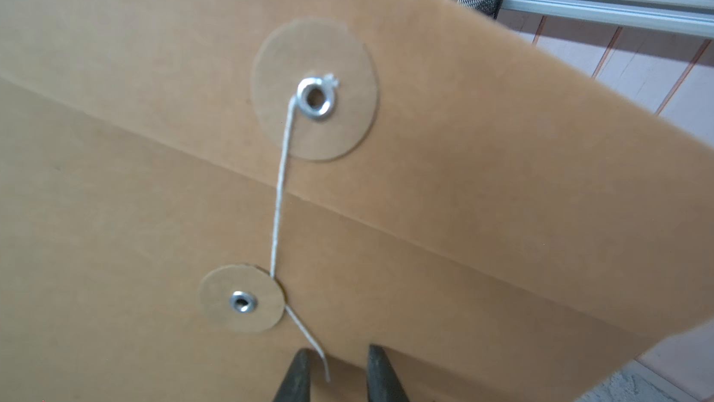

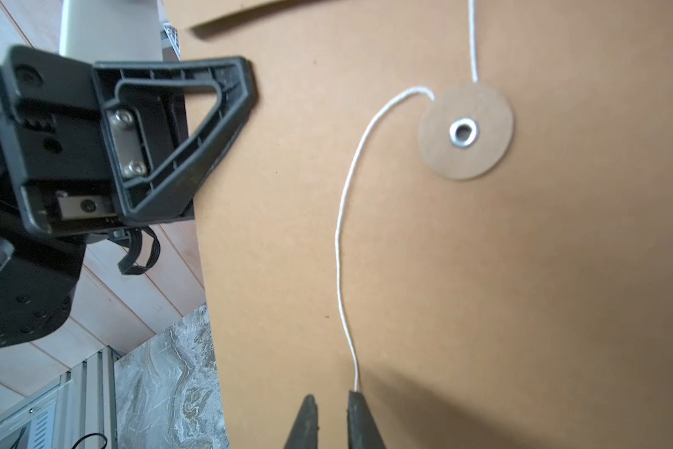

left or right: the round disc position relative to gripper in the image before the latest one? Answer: left
